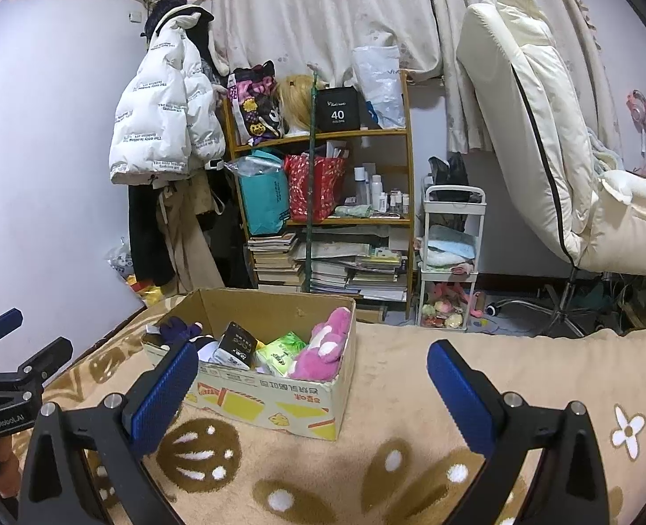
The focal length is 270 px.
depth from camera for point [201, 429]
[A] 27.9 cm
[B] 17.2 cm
[A]

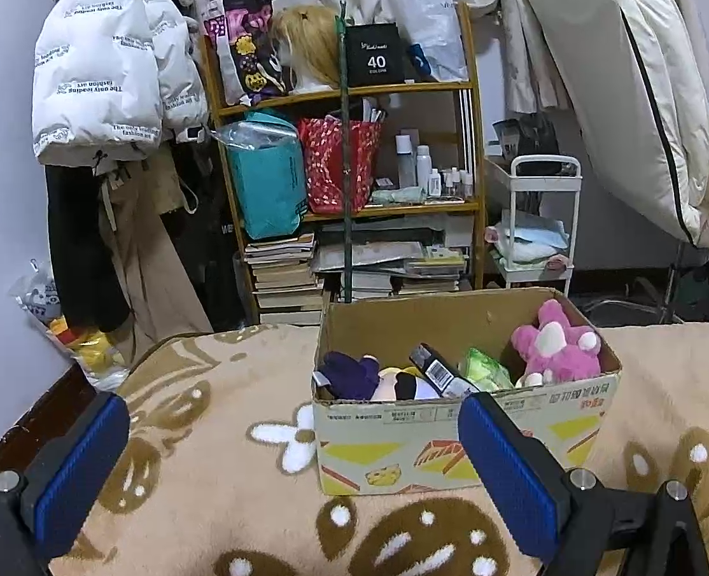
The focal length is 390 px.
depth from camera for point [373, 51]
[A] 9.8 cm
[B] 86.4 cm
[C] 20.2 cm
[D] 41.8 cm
[B]

